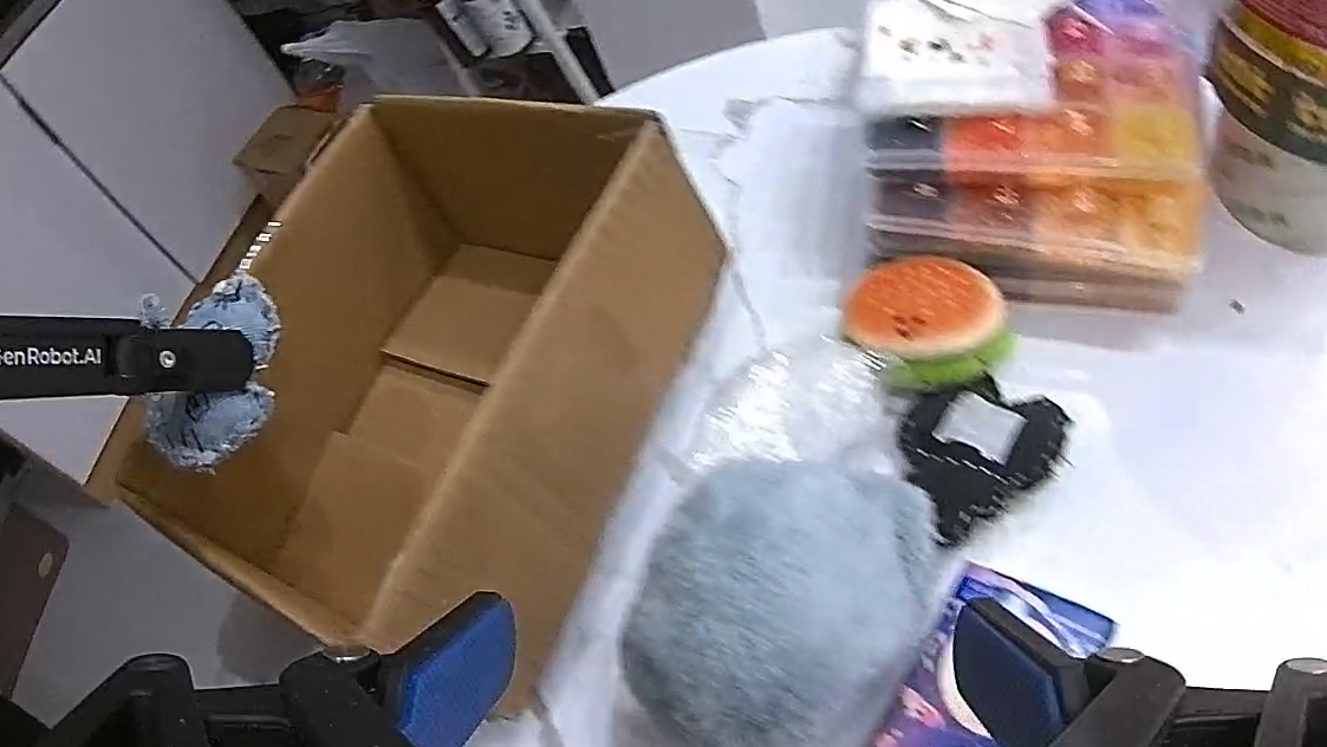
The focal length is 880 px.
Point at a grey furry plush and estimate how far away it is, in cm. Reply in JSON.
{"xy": [781, 599], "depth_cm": 22.0}
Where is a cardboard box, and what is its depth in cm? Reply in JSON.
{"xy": [486, 279], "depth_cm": 40.8}
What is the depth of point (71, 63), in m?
1.202
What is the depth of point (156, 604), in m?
1.304
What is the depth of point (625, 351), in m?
0.297
